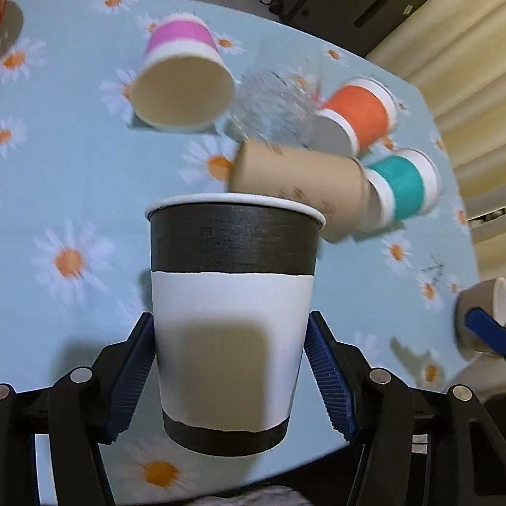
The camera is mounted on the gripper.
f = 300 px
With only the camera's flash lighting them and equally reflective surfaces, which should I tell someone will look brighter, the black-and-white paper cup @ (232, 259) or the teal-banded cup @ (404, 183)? the black-and-white paper cup
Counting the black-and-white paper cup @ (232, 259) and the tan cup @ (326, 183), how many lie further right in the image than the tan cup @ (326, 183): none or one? none
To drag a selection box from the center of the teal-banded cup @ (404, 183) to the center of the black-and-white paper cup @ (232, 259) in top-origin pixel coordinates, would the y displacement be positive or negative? positive
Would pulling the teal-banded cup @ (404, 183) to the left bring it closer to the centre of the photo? yes
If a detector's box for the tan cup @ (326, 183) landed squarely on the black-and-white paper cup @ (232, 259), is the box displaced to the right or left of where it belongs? left
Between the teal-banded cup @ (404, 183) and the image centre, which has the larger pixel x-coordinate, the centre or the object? the object
